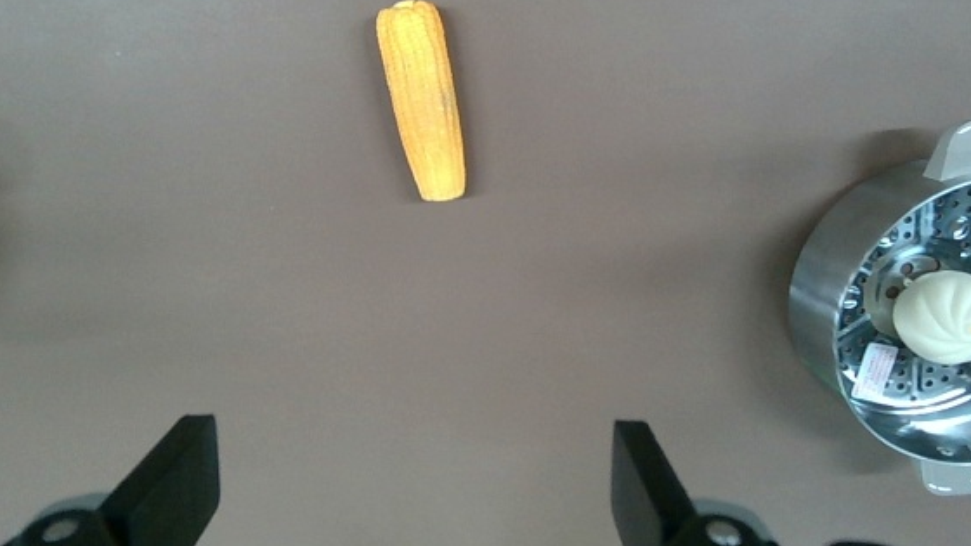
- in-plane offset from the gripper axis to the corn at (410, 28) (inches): left 1.0, then up 5.5
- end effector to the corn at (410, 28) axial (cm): 34.7
